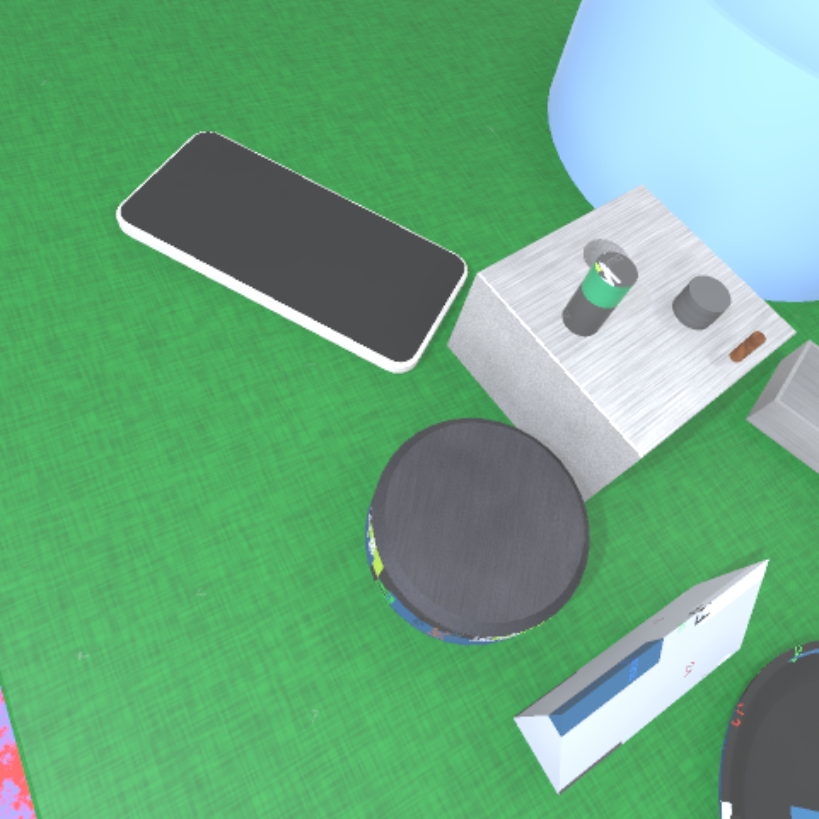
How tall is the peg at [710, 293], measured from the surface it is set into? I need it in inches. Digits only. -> 0.5
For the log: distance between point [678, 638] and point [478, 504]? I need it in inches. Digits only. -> 3.3
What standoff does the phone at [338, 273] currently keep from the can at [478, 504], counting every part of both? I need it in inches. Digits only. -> 1.6
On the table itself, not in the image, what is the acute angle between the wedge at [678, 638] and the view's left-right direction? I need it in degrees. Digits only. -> 31
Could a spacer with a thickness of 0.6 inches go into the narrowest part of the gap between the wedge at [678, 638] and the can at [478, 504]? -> Yes
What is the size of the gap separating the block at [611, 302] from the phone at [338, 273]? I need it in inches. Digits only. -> 0.3
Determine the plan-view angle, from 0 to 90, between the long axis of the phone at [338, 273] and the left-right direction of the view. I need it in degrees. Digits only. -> 26
